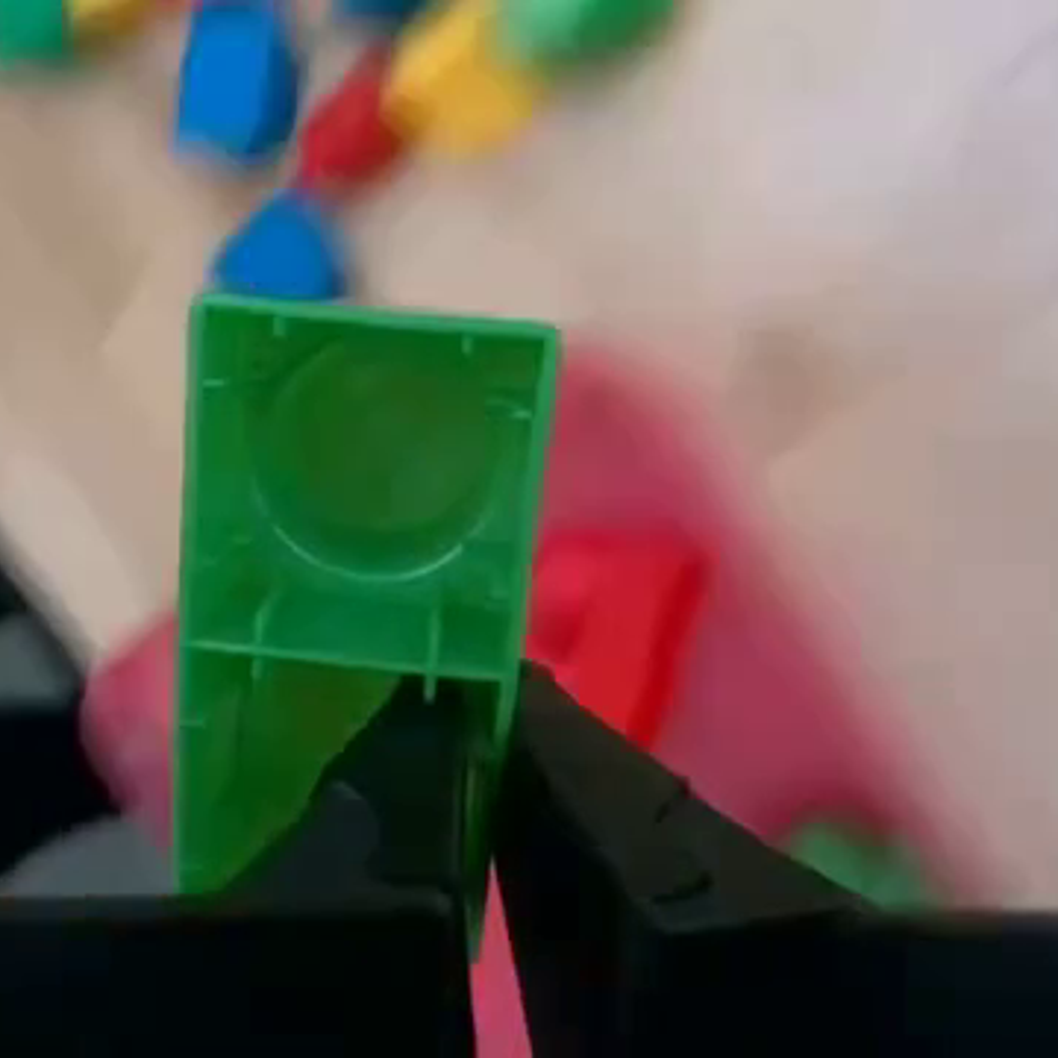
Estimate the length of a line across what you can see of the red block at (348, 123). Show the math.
True size ~ 2.5 cm
Endpoints: (325, 101), (391, 163)
Size in pixels = sqrt((391 - 325)**2 + (163 - 101)**2) = 91 px
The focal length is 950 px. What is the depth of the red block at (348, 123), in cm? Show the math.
Distance = focal length * true size / size in pixels = 950 * 2.5 / 91 = 26.1 cm
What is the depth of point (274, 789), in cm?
10.1
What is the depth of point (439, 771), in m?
0.075
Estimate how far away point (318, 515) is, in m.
0.094
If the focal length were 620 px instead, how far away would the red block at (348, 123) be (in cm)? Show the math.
Distance = focal length * true size / size in pixels = 620 * 2.5 / 91 = 17.0 cm
